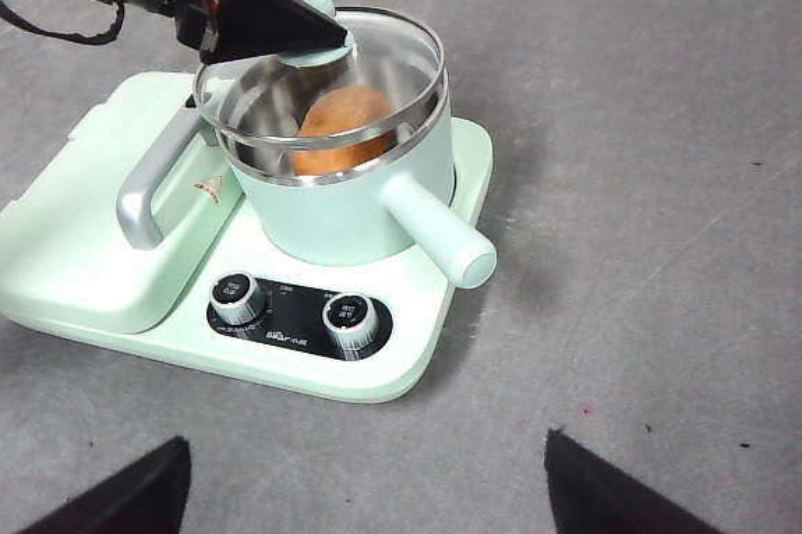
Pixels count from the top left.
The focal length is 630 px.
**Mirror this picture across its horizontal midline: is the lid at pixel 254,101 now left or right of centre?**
left

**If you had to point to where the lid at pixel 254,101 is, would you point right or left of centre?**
left

